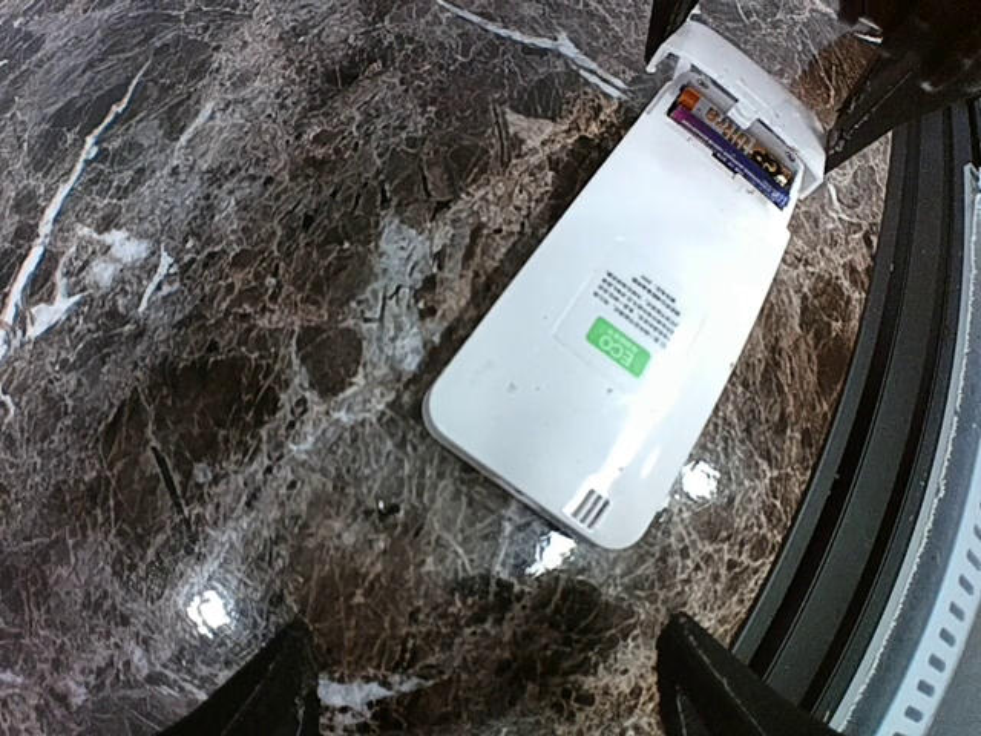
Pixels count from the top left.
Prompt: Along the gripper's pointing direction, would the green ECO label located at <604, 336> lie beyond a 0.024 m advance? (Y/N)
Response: Y

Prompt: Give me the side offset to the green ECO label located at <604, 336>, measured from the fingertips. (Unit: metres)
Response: right: 0.024

